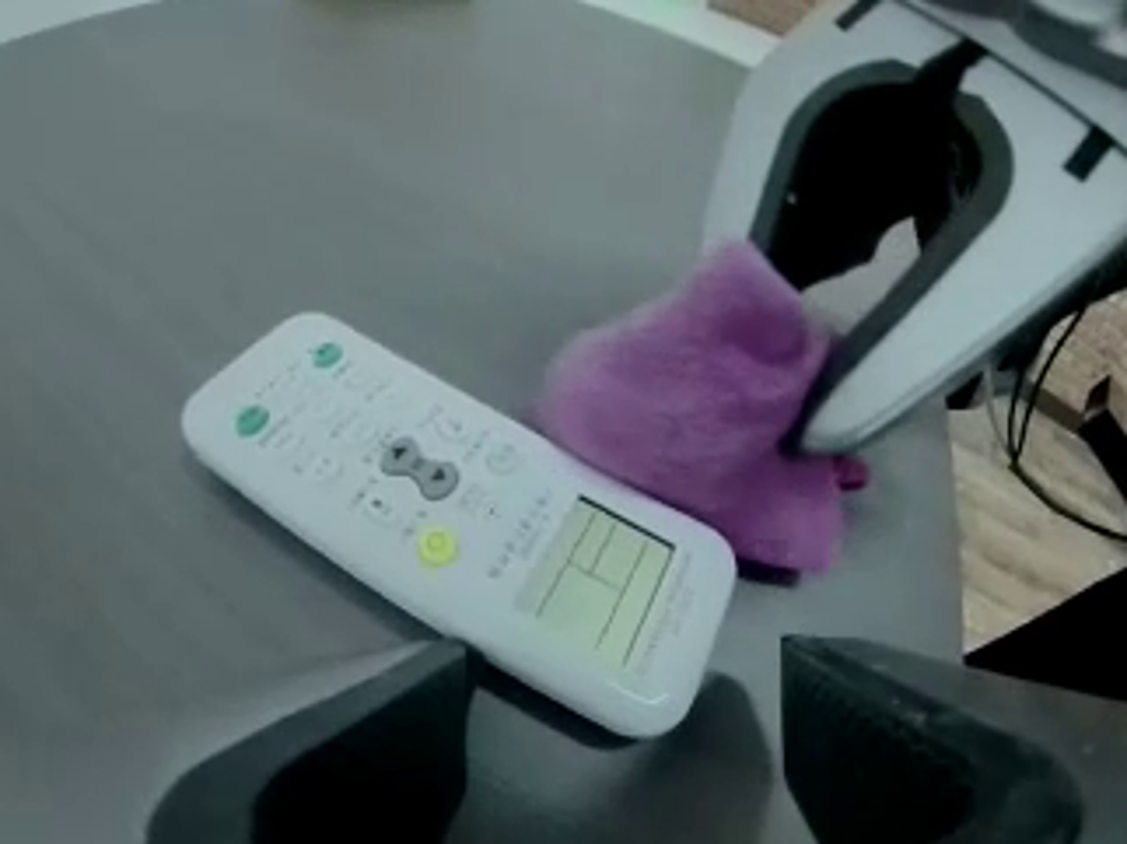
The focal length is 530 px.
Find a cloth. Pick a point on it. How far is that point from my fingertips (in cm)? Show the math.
Where the fingertips would meet: pixel (652, 633), depth ≈ 11.0 cm
Cloth: pixel (691, 407), depth ≈ 10.2 cm
Forward = object depth - fingertip depth = 10.2 - 11.0 = -0.8 cm
Right of the fingertips ≈ 0.7 cm
Down from the fingertips ≈ -5.0 cm
Total distance = sqrt(forward^2 + right^2 + down^2) = sqrt((-0.8)^2 + 0.7^2 + (-5.0)^2) = 5.1 cm
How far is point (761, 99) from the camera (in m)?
0.126
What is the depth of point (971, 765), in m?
0.040
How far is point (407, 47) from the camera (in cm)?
38.6
